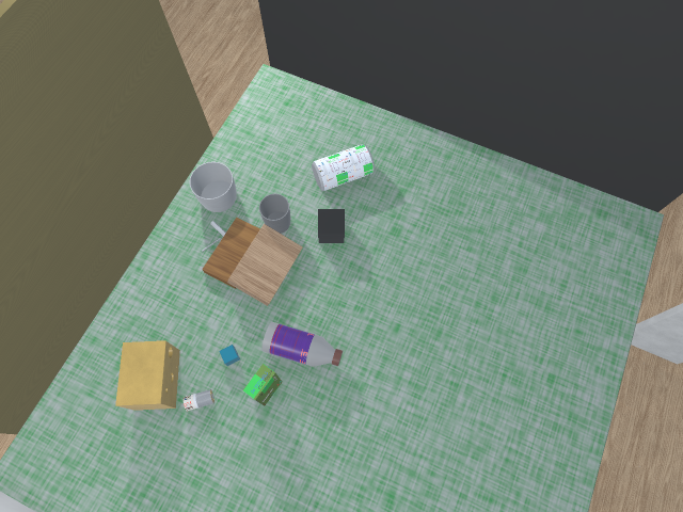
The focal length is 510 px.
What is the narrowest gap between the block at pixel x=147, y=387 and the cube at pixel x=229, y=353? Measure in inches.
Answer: 3
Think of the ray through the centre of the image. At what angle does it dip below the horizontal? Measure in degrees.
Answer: 68
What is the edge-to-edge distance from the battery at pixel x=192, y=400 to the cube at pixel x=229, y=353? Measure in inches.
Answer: 2
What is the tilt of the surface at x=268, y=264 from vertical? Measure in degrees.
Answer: 74
